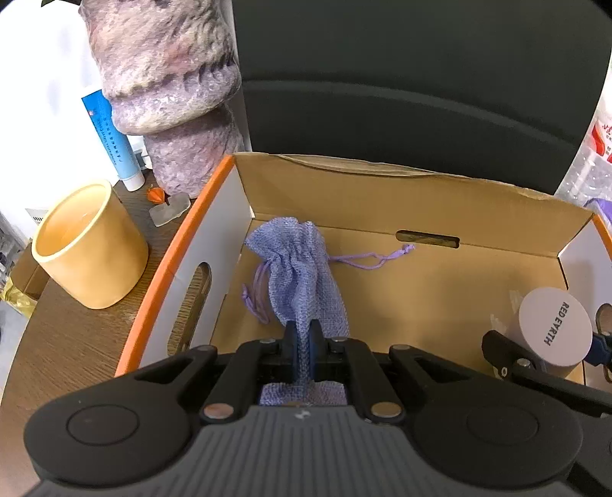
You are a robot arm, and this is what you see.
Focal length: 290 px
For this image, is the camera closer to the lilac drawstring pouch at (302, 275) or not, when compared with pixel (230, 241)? yes
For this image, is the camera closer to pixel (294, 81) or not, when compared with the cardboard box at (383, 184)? yes
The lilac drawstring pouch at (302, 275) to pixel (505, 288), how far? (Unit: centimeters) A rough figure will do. 17 centimeters
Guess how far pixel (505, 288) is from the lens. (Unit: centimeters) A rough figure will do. 20 centimeters
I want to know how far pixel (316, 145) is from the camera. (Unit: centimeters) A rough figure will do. 19 centimeters
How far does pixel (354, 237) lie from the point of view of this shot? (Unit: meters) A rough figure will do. 0.24 meters
